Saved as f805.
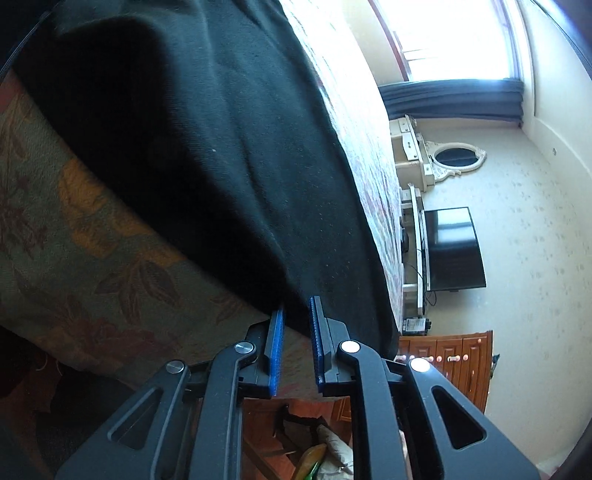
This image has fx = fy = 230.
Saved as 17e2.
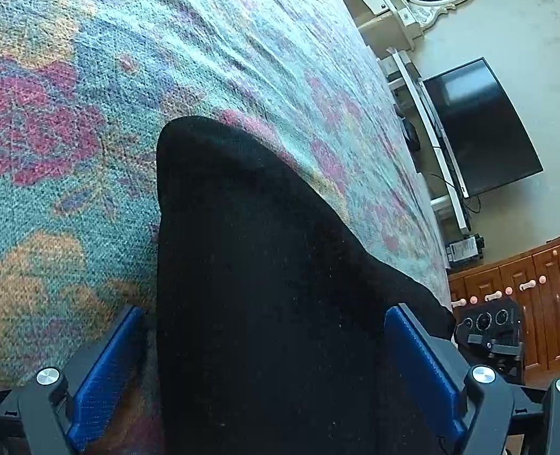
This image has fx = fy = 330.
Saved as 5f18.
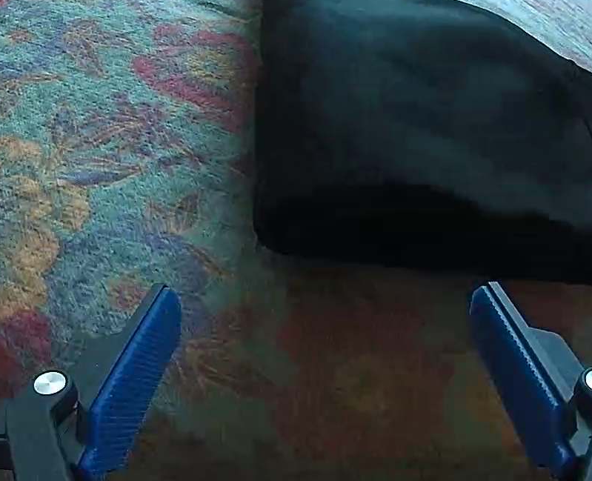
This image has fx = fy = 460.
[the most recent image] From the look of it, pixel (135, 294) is 6.3 inches from the camera.
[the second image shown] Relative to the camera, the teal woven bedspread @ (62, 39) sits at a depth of 4.2 inches.
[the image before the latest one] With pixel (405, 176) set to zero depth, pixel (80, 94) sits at -22.0 inches.
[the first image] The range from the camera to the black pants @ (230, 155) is 3.9 inches.
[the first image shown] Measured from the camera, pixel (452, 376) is 40.8 inches away.
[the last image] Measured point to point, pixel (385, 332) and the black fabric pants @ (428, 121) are 4.0 inches apart.
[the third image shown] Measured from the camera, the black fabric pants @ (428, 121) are 8.1 inches away.
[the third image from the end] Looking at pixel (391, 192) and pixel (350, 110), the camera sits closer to pixel (350, 110).
